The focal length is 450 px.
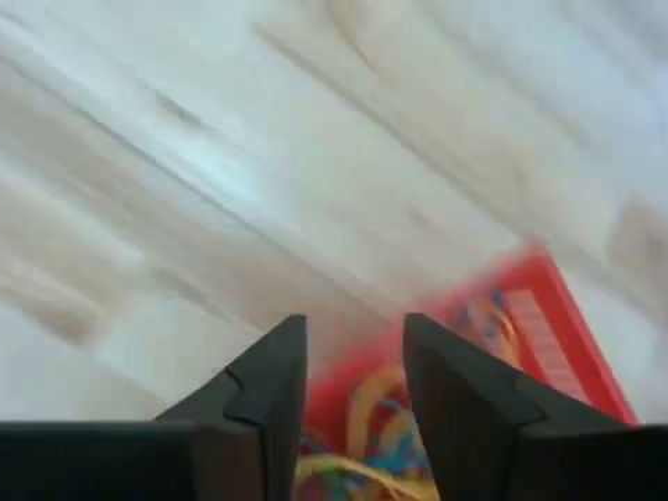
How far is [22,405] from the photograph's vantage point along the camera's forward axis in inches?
6.40

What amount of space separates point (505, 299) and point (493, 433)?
5.30 inches

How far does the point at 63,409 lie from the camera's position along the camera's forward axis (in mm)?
166

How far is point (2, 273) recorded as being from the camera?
0.166 m

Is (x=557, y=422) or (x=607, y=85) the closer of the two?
(x=557, y=422)

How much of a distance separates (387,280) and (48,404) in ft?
0.484

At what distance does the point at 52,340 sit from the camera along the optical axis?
0.552ft

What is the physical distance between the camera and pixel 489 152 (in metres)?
0.237

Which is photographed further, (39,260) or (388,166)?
(388,166)

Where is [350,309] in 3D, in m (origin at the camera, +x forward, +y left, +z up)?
(0.204, -0.007, -0.027)

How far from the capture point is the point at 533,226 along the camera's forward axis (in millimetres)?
239

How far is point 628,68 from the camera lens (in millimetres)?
273

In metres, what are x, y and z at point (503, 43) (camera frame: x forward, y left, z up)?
(0.249, -0.091, 0.112)

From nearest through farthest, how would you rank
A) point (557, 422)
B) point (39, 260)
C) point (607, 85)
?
point (557, 422)
point (39, 260)
point (607, 85)

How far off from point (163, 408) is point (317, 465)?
2.62 inches

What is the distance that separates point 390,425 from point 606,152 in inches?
7.68

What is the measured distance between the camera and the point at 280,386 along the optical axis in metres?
0.069
